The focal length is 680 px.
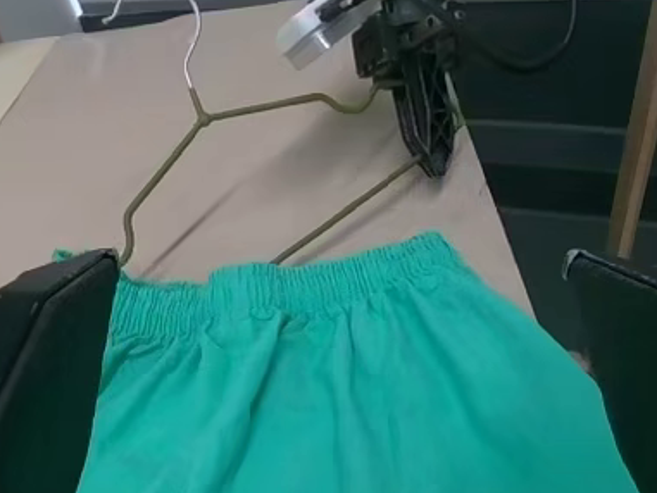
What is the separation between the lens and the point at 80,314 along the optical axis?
3.33 inches

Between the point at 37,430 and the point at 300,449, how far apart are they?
0.723 ft

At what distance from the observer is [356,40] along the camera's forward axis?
419mm

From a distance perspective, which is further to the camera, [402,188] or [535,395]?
[402,188]

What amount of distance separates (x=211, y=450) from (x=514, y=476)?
0.119 m

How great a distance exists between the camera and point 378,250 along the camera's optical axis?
1.154 ft

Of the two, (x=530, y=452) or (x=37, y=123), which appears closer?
(x=530, y=452)

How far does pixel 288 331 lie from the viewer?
0.325 m

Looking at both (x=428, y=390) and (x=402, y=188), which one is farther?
(x=402, y=188)

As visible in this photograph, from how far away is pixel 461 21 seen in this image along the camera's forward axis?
38.7 centimetres

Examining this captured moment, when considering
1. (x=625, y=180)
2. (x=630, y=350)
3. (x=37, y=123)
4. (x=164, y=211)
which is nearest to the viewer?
(x=630, y=350)

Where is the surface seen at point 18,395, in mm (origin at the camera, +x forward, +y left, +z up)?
(66, 31, -15)

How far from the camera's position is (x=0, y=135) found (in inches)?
21.50

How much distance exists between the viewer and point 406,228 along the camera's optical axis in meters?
0.398

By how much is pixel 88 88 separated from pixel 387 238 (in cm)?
35.3

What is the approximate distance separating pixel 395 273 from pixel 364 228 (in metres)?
0.066

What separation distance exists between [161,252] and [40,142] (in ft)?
0.665

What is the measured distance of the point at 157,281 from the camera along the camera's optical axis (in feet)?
1.264

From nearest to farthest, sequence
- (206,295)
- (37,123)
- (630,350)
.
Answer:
(630,350) → (206,295) → (37,123)

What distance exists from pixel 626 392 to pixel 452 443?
0.191 metres

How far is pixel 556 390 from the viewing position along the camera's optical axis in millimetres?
279

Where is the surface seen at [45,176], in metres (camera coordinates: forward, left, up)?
(0.485, 0.210, 0.052)

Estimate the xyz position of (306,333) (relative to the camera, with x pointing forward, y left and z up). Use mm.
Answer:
(325, 12, -41)
